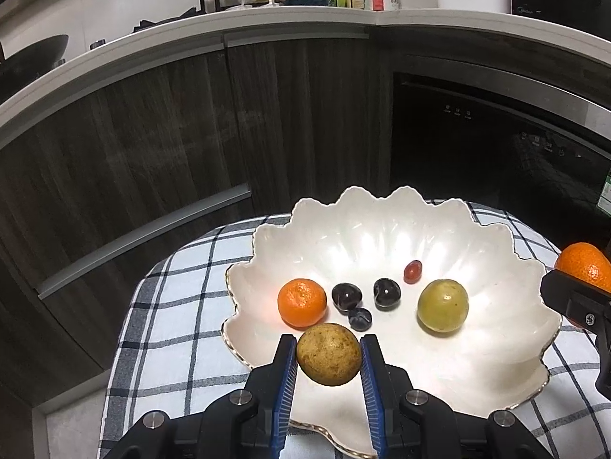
<question>If the green fruit at [443, 302] and the round speckled brown fruit at [329, 357] were towed in a line straight toward the camera, would the green fruit at [443, 302] be in front?</question>
<answer>no</answer>
<question>On a crowded shelf, which would be harder to squeeze into a gap, the round speckled brown fruit at [329, 357] or the green fruit at [443, 302]?</question>
<answer>the green fruit</answer>
<question>Claim one: the green fruit at [443, 302] is longer than the round speckled brown fruit at [329, 357]. Claim two: the green fruit at [443, 302] is shorter than the round speckled brown fruit at [329, 357]. Which one can be accepted, claim one or claim two?</question>
<answer>claim one</answer>
<question>Would the green fruit at [443, 302] need a longer hook than the round speckled brown fruit at [329, 357] to pull it in to the camera?</question>
<answer>yes</answer>
<question>In standard image pixel coordinates, would the check x(the round speckled brown fruit at [329, 357]) < x(the green fruit at [443, 302]) pass?</question>
<answer>yes</answer>
